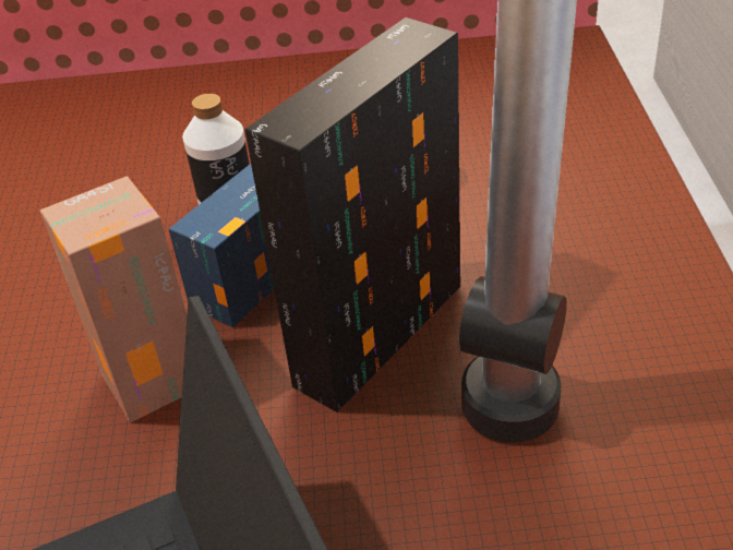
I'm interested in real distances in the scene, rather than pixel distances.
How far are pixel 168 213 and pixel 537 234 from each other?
0.53 m

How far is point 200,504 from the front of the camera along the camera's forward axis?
2.391ft

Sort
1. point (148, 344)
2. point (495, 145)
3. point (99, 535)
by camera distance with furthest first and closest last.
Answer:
point (148, 344)
point (99, 535)
point (495, 145)

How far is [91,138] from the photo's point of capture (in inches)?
48.17

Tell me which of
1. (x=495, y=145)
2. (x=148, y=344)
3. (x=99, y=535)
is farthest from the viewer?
(x=148, y=344)

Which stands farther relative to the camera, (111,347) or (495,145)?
(111,347)

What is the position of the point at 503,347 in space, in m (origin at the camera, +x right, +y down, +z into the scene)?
(0.107, 0.057, 0.758)

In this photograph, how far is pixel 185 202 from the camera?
1.11 metres

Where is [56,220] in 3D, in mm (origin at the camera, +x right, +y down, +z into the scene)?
(-245, -43, 769)

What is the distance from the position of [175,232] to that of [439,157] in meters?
0.26

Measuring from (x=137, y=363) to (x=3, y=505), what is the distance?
159 millimetres

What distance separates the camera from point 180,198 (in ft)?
3.66

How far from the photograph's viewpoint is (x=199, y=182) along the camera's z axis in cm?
105.9

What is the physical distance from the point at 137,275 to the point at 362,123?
0.22 m

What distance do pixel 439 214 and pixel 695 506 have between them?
0.33 meters

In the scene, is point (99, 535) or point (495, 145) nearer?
point (495, 145)

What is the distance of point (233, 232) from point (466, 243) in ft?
0.85

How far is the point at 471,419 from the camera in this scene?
826 mm

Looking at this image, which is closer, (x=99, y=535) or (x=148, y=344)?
(x=99, y=535)

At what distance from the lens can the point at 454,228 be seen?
909 mm

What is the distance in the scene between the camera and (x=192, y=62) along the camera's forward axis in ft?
4.60

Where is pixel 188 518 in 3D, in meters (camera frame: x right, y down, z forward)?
(-0.142, 0.193, 0.771)

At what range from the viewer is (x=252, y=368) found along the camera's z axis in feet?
2.98
